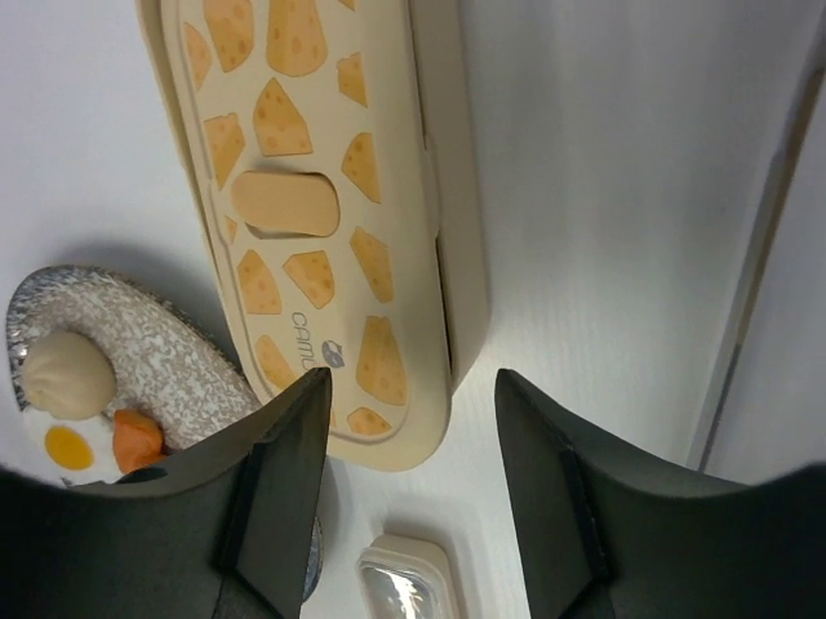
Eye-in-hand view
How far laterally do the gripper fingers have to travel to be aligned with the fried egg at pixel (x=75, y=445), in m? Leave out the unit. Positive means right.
-0.252
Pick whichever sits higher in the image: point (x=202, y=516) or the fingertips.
the fingertips
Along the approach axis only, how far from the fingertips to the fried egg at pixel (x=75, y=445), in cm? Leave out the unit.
8.5
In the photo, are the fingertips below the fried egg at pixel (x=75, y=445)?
no
